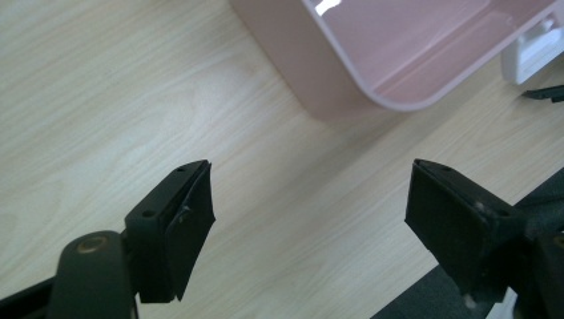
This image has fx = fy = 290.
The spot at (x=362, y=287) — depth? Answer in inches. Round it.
roughly 10 inches

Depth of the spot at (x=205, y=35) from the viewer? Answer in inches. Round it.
roughly 9 inches

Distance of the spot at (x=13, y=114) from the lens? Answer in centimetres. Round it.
roughly 22 centimetres

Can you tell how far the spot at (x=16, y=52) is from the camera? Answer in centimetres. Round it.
roughly 21 centimetres

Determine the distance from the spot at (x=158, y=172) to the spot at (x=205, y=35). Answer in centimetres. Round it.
roughly 12 centimetres

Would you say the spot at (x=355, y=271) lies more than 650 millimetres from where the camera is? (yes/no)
no

